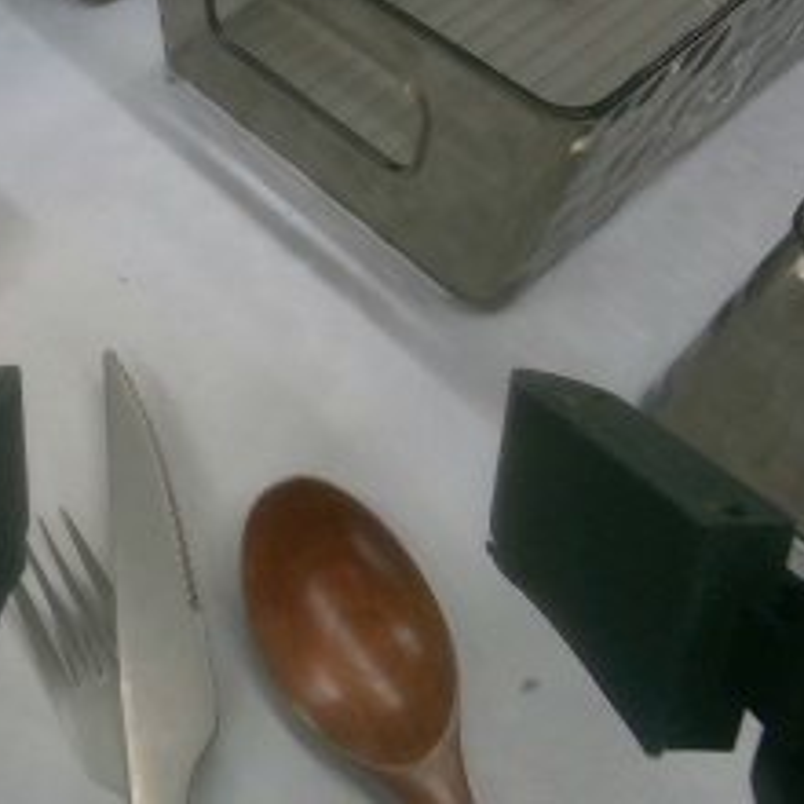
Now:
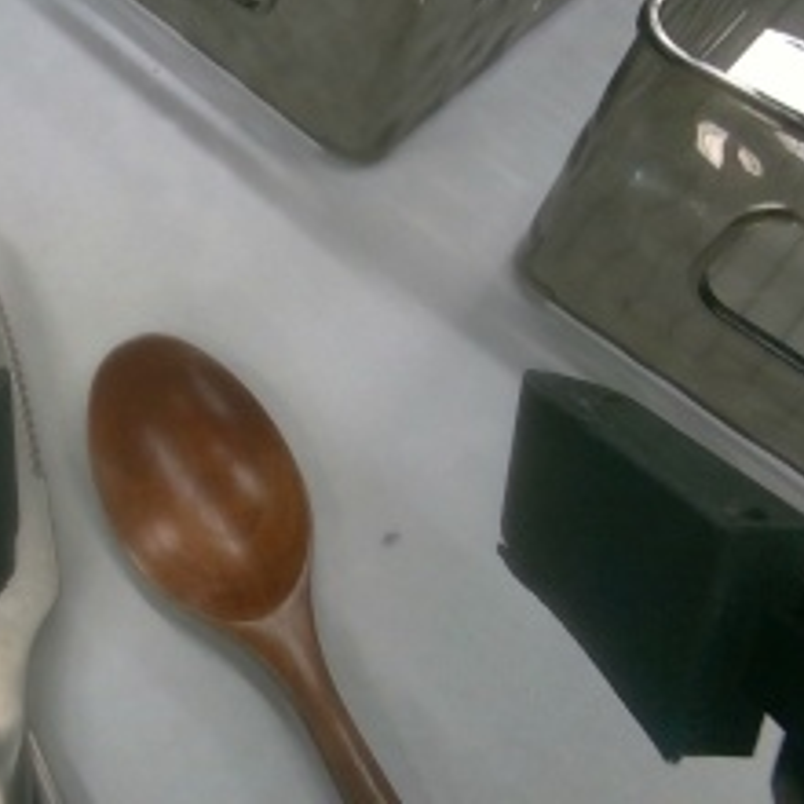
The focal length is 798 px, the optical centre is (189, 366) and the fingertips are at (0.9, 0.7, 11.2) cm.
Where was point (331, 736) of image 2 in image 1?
out of view
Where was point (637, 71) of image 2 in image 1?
[788, 263]
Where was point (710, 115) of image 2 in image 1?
out of view
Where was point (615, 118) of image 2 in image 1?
[761, 300]
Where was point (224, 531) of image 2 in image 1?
[369, 670]
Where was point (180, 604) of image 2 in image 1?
[329, 744]
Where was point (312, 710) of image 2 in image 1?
out of view
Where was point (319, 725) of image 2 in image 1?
out of view
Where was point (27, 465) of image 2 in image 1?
[184, 598]
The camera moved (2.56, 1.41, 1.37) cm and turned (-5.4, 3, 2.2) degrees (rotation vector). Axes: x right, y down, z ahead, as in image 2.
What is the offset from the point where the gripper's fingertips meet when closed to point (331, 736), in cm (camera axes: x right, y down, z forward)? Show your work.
In image 1: out of view, so can't triangulate
Depth by eye ≈ 15.1 cm
Right of the camera = (x - centre x) × depth / focal length = (331 - 189) × 15.1 / 798 = 2.7 cm
Down from the camera = (y - centre y) × depth / focal length = (736 - 366) × 15.1 / 798 = 7.0 cm
Offset = (right, down, depth) - fingertips = (2.7, 7.0, 15.1) - (0.9, 0.7, 11.2) = (1.8, 6.3, 3.9) cm
If I closed now, would that point be between the fingertips? no
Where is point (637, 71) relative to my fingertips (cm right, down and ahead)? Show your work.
In image 1: (788, 263)
Lens distortion: small
Corrected for the turn = (788, 263) rotated by (5.4, -3, -2.2) degrees = (729, 169)
Shift in y = 169 - 71 = 98 px
Pixels from centre = 169 - 366 = -197 px
Depth = (focal length × move down - pixels from centre × move ahead) / shift = (798 × 1.41 - (-197) × 1.37) / 98 = (1125.18 - (-269.89)) / 98 = 1395.07 / 98 = 14.2 cm
Right of the camera = (x - centre x) × depth / focal length = (637 - 189) × 14.2 / 798 = 8.0 cm
Down from the camera = (y - centre y) × depth / focal length = (71 - 366) × 14.2 / 798 = -5.2 cm
Offset = (right, down, depth) - fingertips = (8.0, -5.2, 14.2) - (0.9, 0.7, 11.2) = (7.1, -5.9, 3.0) cm
If I closed now, would that point be between the fingertips? no
